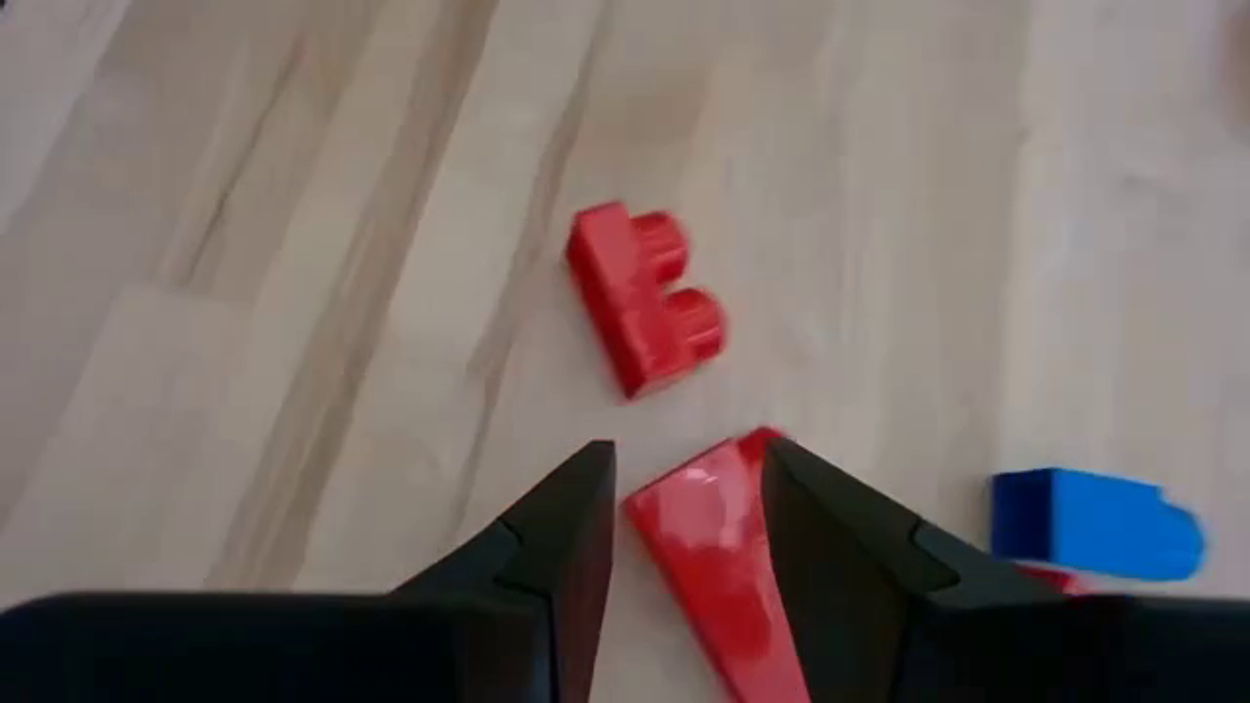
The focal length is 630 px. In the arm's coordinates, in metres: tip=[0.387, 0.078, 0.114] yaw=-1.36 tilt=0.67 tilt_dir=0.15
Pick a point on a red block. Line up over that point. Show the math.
Red block: pixel (713, 557)
Going straight down, the gripper lands at: (652, 501)
Gap right in the picture ≈ 0.019 m
Gap up in the picture ≈ -0.016 m
Picture right, in the arm's axes = (cos(yaw), sin(yaw)) = (cos(-1.36), sin(-1.36)) = (0.209, -0.978)
Picture up, in the arm's axes = (-sin(yaw), cos(yaw)) = (0.978, 0.209)
Move = gap right × picture right + gap up × picture up = 0.019 × (0.209, -0.978) + (-0.016) × (0.978, 0.209) = (-0.012, -0.022) m
Goal = tip + move = (0.387, 0.078) + (-0.012, -0.022) = (0.375, 0.056) m
Length of the move = √((-0.012)² + (-0.022)²) = 0.025 m
Lined up to begin with (within 0.02 m)? 0.025 ≥ 0.02, so no
